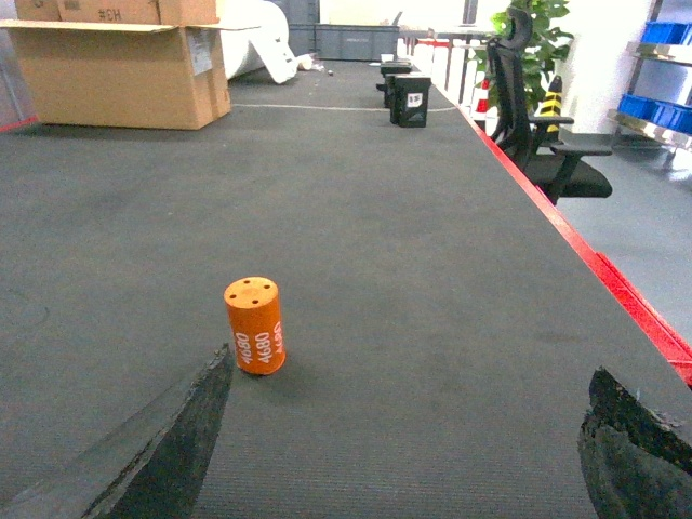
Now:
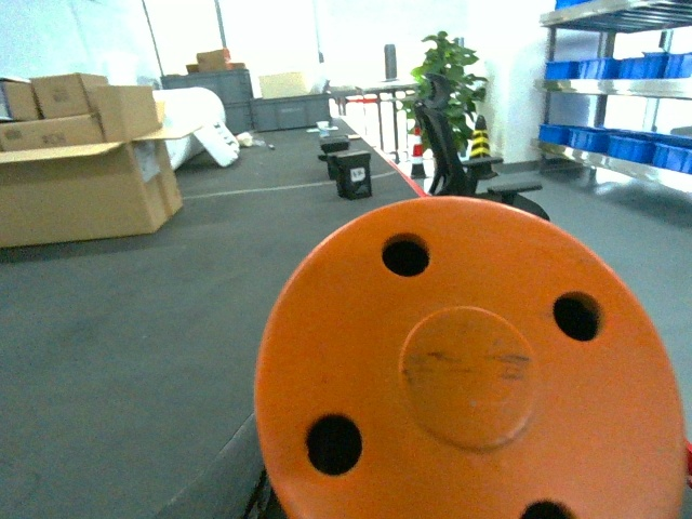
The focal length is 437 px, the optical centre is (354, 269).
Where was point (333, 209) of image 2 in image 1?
[382, 132]
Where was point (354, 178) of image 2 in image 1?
[409, 104]
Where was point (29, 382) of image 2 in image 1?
[55, 234]
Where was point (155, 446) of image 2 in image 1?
[161, 304]
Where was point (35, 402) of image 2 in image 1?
[57, 251]
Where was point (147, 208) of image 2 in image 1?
[194, 102]
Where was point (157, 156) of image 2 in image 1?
[210, 50]
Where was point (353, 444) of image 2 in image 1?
moved
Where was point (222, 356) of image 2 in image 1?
[242, 240]
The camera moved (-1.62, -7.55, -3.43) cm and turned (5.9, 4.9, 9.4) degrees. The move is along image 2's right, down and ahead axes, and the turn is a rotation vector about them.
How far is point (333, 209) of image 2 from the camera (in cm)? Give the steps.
Same point in image 1: (382, 132)
Lens distortion: small
Without the rotation = (382, 132) rotated by (-5.9, -4.9, -9.4) degrees = (326, 180)
Parallax in y = 180 - 209 = -29 px
Pixels from centre = 180 - 269 = -89 px
Depth = (focal length * move down - pixels from centre * move ahead) / parallax = (437 * (-7.55) - (-89) * (-3.43)) / (-29) = (-3299.35 - 305.27) / (-29) = -3604.62 / (-29) = 124.3 cm
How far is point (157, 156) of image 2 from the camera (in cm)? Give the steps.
Same point in image 1: (210, 50)
Lens distortion: small
Without the rotation = (210, 50) rotated by (-5.9, -4.9, -9.4) degrees = (144, 126)
Parallax in y = 126 - 156 = -30 px
Pixels from centre = 126 - 269 = -143 px
Depth = (focal length * move down - pixels from centre * move ahead) / parallax = (437 * (-7.55) - (-143) * (-3.43)) / (-30) = (-3299.35 - 490.49) / (-30) = -3789.84 / (-30) = 126.3 cm
